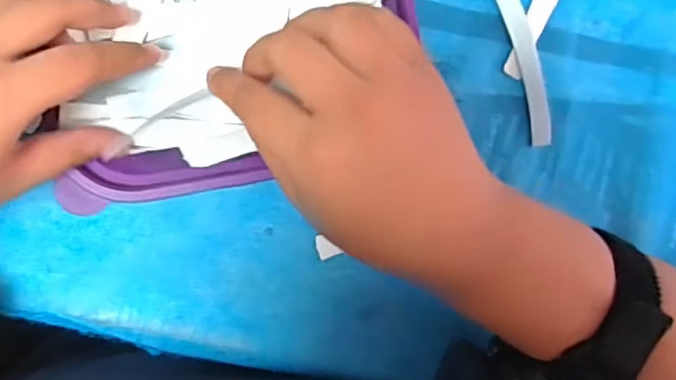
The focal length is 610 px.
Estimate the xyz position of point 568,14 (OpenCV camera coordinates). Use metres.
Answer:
(0.133, -0.103, 0.364)

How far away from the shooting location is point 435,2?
0.349m

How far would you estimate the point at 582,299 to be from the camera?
25.2 centimetres

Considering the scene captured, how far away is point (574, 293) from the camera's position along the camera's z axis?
25.0 cm

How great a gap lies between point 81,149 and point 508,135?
0.233 metres

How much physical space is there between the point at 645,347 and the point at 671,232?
0.157 m

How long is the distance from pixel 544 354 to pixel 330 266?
0.379 feet

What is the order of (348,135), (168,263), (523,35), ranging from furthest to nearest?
(523,35), (168,263), (348,135)

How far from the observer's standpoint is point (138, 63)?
253mm

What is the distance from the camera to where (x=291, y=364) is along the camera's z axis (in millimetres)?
337

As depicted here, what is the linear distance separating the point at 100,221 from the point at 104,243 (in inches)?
0.45

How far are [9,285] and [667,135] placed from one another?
0.379 meters

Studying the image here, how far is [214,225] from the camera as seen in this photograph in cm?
31.9

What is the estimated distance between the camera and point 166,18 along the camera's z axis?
0.295 meters

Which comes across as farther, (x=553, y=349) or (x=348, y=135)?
(x=553, y=349)

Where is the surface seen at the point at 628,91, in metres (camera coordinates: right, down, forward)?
(0.168, -0.059, 0.372)

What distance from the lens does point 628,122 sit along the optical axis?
37.2 centimetres

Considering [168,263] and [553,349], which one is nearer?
[553,349]

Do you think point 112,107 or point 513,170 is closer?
point 112,107

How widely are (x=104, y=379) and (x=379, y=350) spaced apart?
0.144m

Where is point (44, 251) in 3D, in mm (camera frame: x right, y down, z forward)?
(-152, 32, 303)

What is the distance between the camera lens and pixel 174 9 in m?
0.297

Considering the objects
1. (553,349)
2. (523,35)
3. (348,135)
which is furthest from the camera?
(523,35)
